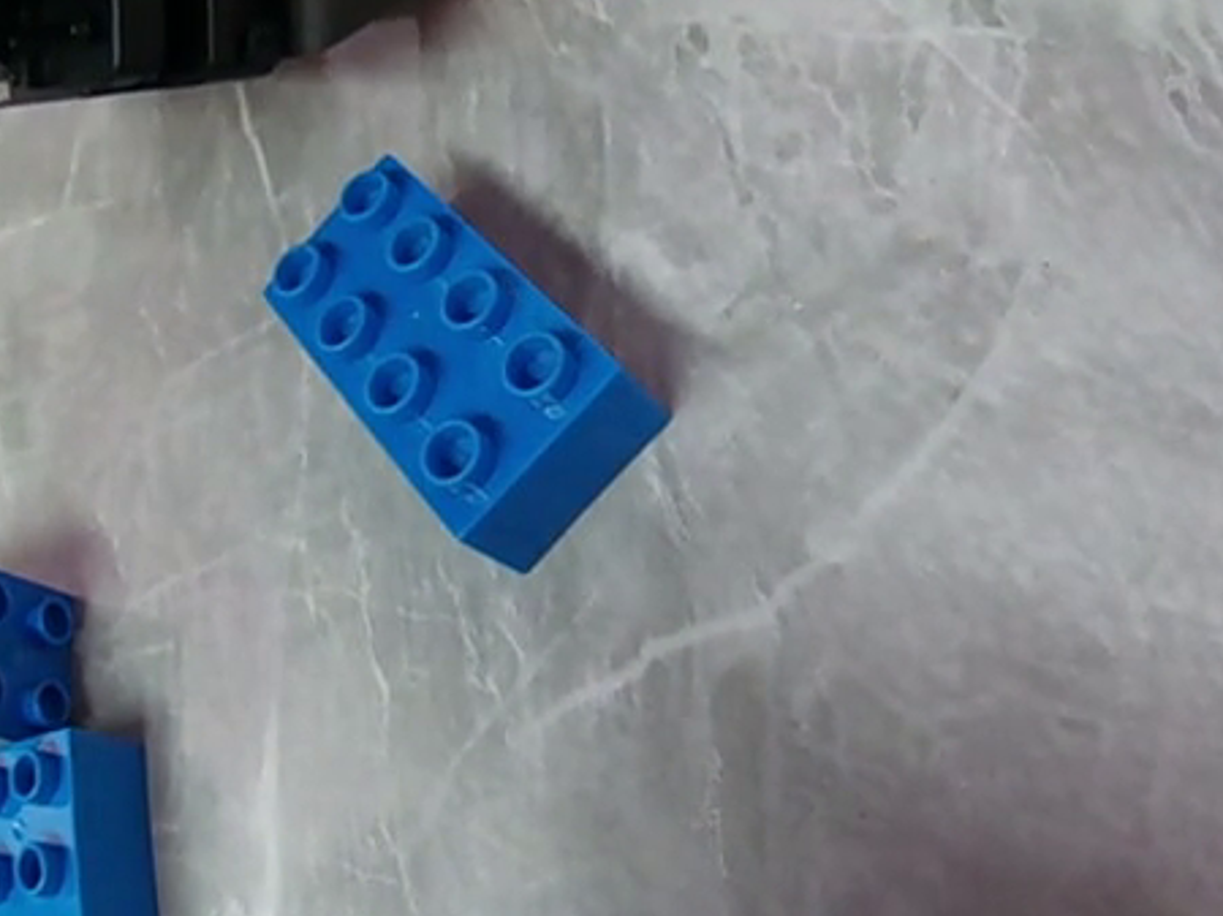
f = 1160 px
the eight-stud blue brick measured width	32 mm
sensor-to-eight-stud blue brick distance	160 mm
